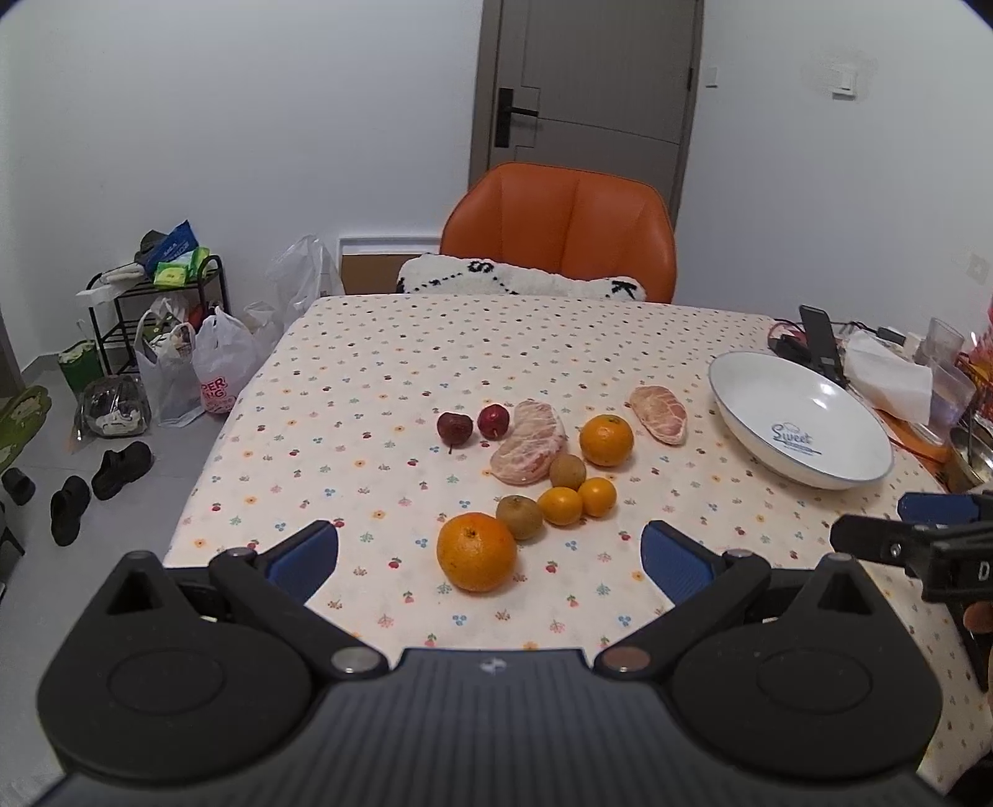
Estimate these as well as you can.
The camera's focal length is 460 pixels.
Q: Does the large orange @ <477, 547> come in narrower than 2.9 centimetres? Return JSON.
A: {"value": false}
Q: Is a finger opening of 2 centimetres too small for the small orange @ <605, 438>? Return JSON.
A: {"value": true}
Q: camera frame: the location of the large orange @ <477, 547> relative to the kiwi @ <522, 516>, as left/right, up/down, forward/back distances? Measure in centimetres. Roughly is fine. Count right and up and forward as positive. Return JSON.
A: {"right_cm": -2, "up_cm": -1, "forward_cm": -4}
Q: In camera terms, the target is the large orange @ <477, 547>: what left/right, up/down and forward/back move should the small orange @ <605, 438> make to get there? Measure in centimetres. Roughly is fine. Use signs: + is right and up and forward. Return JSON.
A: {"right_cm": -9, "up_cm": -5, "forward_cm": -9}
